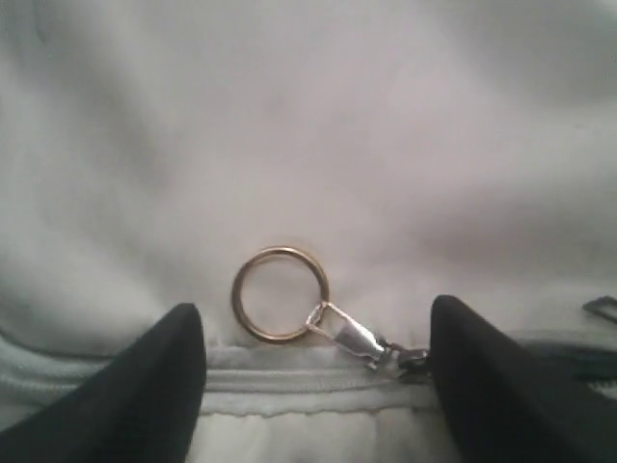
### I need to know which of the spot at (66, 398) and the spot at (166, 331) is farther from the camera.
I think the spot at (166, 331).

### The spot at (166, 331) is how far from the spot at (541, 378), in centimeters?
Roughly 7.2 cm in a straight line.

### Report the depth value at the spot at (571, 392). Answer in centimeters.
Roughly 7.4 cm from the viewpoint.

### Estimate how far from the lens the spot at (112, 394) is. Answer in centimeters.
Roughly 7.9 cm from the viewpoint.

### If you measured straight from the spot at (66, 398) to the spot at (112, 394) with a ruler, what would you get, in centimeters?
About 0.8 cm, straight-line.

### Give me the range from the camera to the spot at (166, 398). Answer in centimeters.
I'd estimate 9.4 cm.

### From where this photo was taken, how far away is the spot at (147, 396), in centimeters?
I'd say 8.5 cm.

